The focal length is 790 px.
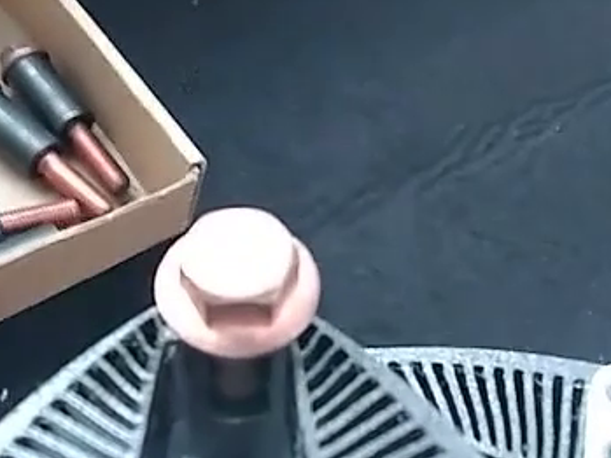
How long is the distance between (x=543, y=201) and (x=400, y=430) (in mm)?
278

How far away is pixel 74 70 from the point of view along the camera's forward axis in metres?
0.308

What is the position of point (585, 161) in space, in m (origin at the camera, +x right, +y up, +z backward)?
(0.132, 0.032, -0.376)

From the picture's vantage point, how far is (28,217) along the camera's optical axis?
27.0cm

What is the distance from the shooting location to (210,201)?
0.303 metres

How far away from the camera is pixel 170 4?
355 millimetres

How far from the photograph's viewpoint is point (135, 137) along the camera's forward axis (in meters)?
0.294

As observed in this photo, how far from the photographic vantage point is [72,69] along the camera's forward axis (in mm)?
309

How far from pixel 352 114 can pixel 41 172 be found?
134 millimetres

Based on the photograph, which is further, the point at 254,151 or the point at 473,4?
the point at 473,4

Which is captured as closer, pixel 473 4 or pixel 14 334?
pixel 14 334

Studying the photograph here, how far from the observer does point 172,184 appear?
0.287 meters

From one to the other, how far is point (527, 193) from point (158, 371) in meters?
0.274

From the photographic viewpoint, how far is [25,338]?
25.6 centimetres

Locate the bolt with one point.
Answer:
(233,282)

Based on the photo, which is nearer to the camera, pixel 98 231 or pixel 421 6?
pixel 98 231

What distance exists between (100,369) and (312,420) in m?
0.030

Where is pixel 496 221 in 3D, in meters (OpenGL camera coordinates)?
(0.081, 0.003, -0.339)
